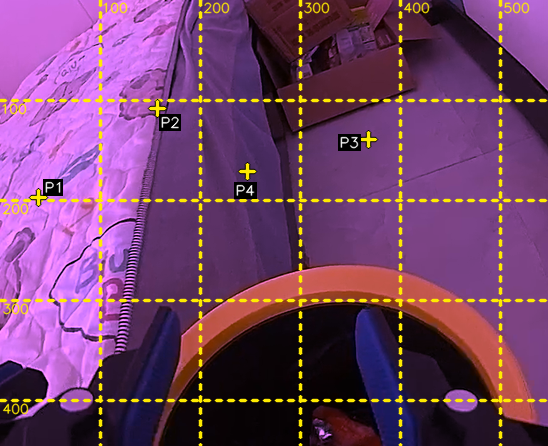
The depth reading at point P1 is 59.2 centimeters.
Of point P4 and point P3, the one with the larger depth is point P3.
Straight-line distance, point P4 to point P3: 63.2 centimeters.
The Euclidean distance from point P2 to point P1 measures 22.7 centimeters.
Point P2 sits 61.4 centimeters from the camera.
